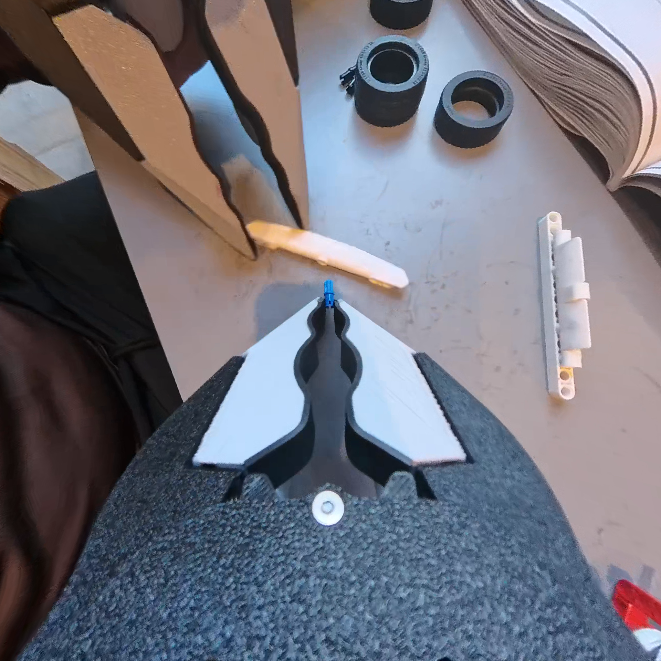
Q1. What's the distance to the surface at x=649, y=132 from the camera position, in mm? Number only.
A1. 142

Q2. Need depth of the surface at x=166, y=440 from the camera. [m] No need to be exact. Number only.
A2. 0.07

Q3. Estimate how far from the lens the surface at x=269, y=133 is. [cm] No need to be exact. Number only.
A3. 13

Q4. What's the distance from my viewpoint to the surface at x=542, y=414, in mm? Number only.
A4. 145

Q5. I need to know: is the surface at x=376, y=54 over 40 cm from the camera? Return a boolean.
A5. False

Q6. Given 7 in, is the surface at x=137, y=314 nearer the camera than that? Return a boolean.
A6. False

